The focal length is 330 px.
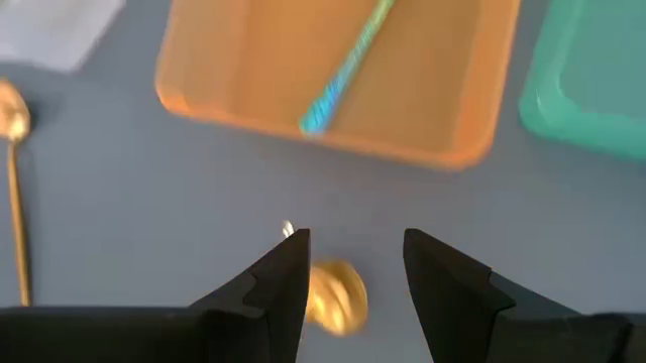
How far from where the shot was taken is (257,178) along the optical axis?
0.802 feet

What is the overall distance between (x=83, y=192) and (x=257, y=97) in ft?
0.556

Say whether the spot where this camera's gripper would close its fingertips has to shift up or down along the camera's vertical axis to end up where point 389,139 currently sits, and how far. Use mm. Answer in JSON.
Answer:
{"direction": "up", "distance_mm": 51}

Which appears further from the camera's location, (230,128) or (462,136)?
(230,128)

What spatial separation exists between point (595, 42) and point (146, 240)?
347mm

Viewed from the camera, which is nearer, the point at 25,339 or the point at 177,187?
the point at 25,339

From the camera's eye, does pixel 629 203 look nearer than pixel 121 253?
Yes

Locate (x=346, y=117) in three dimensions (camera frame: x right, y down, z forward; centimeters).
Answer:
(1.5, -4.8, 23.3)

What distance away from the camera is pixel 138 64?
0.267m

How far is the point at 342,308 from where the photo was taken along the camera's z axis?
8.23 inches

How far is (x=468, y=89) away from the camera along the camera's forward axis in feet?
0.716

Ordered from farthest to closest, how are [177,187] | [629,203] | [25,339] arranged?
[177,187]
[629,203]
[25,339]

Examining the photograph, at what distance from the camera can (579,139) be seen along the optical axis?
0.179 m

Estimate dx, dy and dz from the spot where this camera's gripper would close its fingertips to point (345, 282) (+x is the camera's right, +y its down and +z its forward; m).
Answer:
(0.003, 0.045, 0.105)

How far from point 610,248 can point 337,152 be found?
0.604 ft

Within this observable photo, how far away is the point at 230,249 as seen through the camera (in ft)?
0.805

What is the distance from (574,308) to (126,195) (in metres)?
0.332

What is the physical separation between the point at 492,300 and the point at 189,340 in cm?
5.3

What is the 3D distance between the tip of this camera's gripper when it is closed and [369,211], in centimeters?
12.1

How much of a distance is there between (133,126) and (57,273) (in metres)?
0.140

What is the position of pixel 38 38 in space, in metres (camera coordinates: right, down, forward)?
(-0.249, -0.127, 0.281)

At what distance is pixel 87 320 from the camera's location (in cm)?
3.5

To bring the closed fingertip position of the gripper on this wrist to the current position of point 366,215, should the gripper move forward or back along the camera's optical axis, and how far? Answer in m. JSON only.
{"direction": "forward", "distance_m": 0.120}

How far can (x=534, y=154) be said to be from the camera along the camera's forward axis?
0.696 feet

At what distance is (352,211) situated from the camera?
0.231m

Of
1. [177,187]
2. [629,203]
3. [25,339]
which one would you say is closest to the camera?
[25,339]

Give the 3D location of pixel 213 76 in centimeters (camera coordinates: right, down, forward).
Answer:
(-7.5, -7.3, 21.9)
